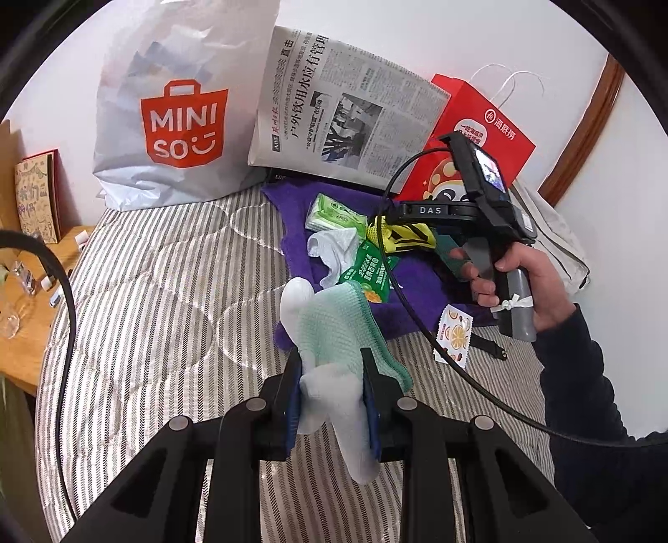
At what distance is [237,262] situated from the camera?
0.828 feet

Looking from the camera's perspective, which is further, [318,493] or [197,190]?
[197,190]

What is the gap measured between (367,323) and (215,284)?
171 mm

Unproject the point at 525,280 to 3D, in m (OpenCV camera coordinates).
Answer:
(0.199, -0.010, 0.206)

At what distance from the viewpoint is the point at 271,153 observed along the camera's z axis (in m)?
0.241

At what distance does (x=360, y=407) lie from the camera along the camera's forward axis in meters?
0.084

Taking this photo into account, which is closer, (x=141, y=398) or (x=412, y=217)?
(x=141, y=398)

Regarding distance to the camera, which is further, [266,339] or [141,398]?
[266,339]

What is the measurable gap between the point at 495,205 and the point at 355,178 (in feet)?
0.700

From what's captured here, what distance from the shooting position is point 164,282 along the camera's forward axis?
20.7 cm

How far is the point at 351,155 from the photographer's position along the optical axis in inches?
12.81

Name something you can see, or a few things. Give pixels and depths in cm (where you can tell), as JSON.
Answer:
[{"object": "white MINISO bag", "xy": [180, 109], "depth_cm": 15.8}, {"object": "small fruit-print sachet", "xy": [452, 334], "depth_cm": 26.3}, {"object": "wooden side table", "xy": [29, 348]}, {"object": "newspaper", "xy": [338, 112], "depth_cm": 27.7}, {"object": "red paper bag", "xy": [488, 133], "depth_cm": 31.5}, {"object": "mint-green mesh cloth", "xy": [334, 329]}]

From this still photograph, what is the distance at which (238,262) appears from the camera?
25.3cm

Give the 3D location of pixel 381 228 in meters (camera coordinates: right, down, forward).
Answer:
(0.063, -0.076, 0.306)

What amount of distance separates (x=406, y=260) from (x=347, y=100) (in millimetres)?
235

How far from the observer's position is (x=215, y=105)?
0.172 metres

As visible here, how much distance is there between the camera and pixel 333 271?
0.769 feet

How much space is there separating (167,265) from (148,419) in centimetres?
14.8
